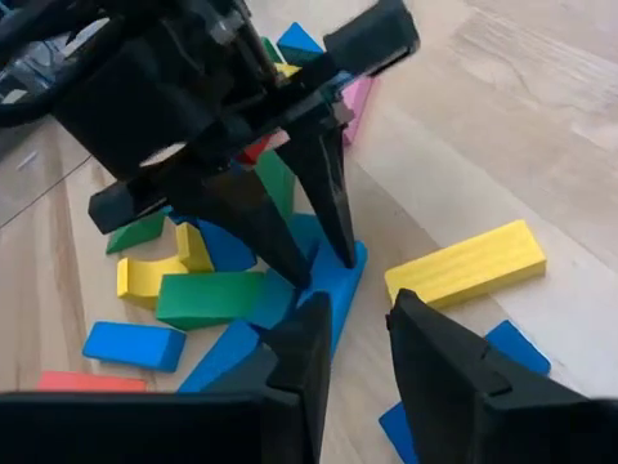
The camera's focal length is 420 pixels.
To keep the long blue block at (x=505, y=337) in the shot while discarding one half, left or right, which half goes? Format: JSON
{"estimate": "left"}
Moving at the same steady speed straight from the camera, which could the gripper reach last, the green block at (x=204, y=300) or the long blue block at (x=505, y=337)? Format: JSON
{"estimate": "the green block"}
If someone pokes the left side of the long blue block at (x=505, y=337) from the camera's perspective, does it slide farther or closer with respect to the green block at (x=204, y=300)? Format: JSON
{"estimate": "farther"}
On which side of the green block at (x=204, y=300), right or left as the camera sees it, should a brace go so it doesn't tip when the gripper pushes it sideways? Format: JSON
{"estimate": "left"}
Would the yellow block at (x=498, y=258) sit on the right once the photo is rotated through 180 degrees? Format: JSON
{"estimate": "no"}
